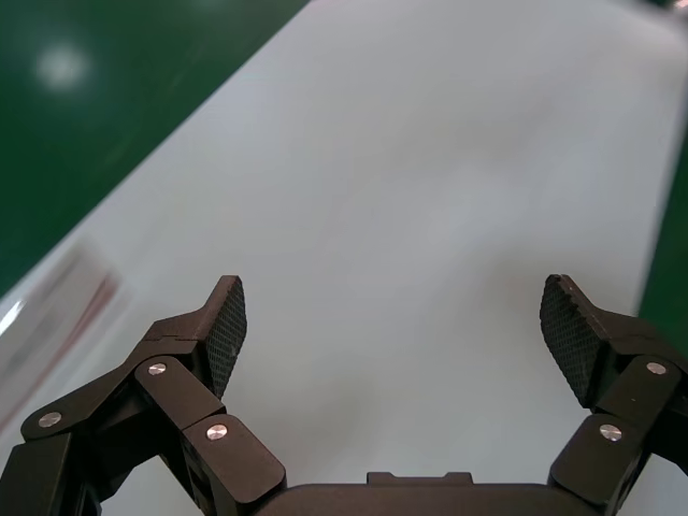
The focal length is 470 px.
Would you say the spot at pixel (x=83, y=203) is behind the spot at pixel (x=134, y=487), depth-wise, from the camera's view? yep
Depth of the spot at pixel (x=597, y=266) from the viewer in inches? around 25.5 inches
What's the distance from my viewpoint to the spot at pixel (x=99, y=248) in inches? around 20.6 inches
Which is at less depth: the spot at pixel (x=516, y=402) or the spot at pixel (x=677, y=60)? the spot at pixel (x=516, y=402)
